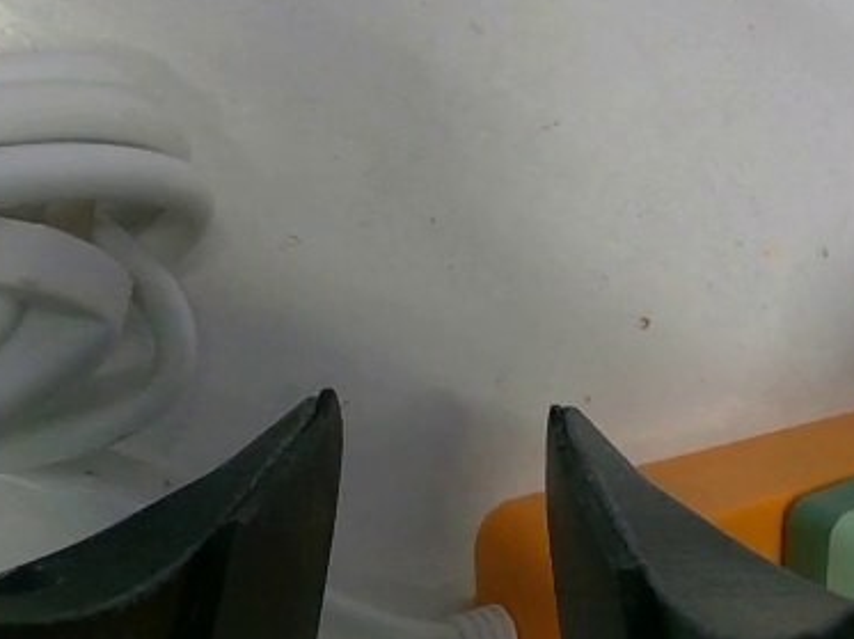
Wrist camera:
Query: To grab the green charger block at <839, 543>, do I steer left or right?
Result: right
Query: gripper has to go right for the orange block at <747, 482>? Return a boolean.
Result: true
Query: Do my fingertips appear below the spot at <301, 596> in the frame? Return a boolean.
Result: false
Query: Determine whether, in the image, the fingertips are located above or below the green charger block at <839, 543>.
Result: above
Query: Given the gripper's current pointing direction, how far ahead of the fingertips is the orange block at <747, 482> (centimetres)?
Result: ~2.0 centimetres
